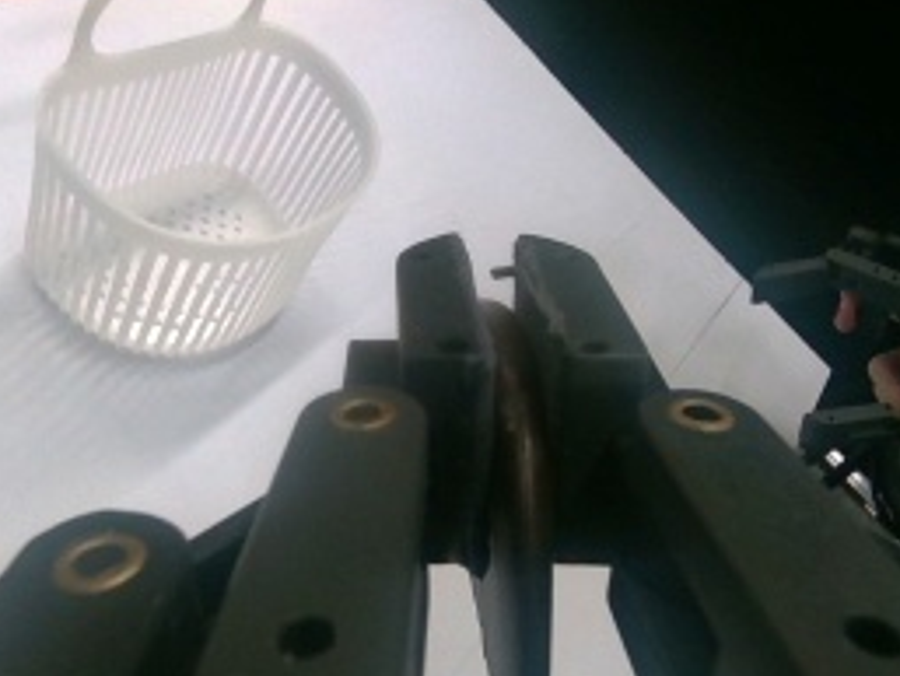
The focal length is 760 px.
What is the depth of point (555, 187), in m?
0.55
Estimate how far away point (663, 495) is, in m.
0.07
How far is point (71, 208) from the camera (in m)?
0.26
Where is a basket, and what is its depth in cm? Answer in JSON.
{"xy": [204, 131], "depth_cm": 35.7}
